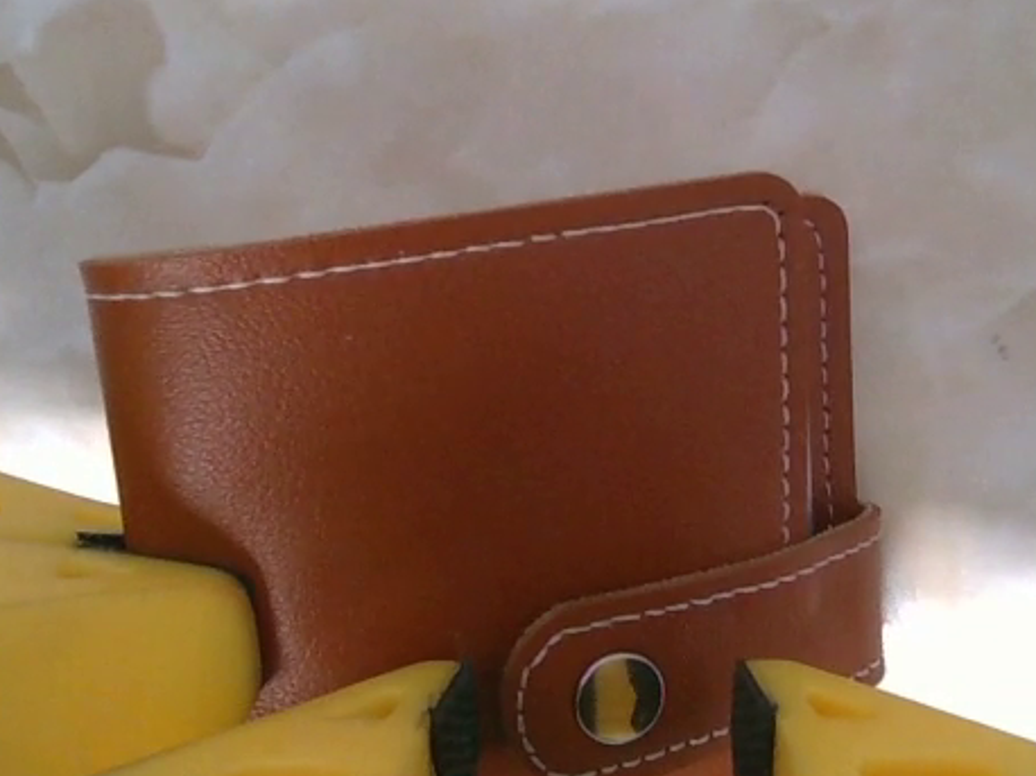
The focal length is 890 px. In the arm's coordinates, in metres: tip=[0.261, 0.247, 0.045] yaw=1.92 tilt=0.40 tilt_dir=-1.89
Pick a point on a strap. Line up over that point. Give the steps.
Strap: at (761, 605)
Where the gripper would land: (605, 703)
Error right in the image ≈ 0.014 m
Error up in the image ≈ 0.008 m
Image right, in the arm's axes = (cos(yaw), sin(yaw)) = (cos(1.92), sin(1.92)) = (-0.342, 0.940)
Image up, in the arm's axes = (-sin(yaw), cos(yaw)) = (-0.940, -0.342)
Move = error right * image right + error up * image up = 0.014 * (-0.342, 0.940) + 0.008 * (-0.940, -0.342) = (-0.012, 0.010) m
New position = tip + move = (0.261, 0.247) + (-0.012, 0.010) = (0.249, 0.257) m
Length of the move = sqrt((-0.012)^2 + 0.010^2) = 0.016 m
Lined up before the move (within 0.02 m)? 0.016 < 0.02, so yes
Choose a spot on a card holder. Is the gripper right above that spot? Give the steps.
Card holder: at (464, 403)
Where the gripper would land: (605, 703)
Error right in the image ≈ -0.014 m
Error up in the image ≈ 0.032 m
Image right, in the arm's axes = (cos(yaw), sin(yaw)) = (cos(1.92), sin(1.92)) = (-0.342, 0.940)
Image up, in the arm's axes = (-sin(yaw), cos(yaw)) = (-0.940, -0.342)
Move = error right * image right + error up * image up = -0.014 * (-0.342, 0.940) + 0.032 * (-0.940, -0.342) = (-0.025, -0.024) m
New position = tip + move = (0.261, 0.247) + (-0.025, -0.024) = (0.236, 0.223) m
Length of the move = sqrt((-0.025)^2 + (-0.024)^2) = 0.035 m
Lined up (within 0.02 m)? 0.035 >= 0.02, so no
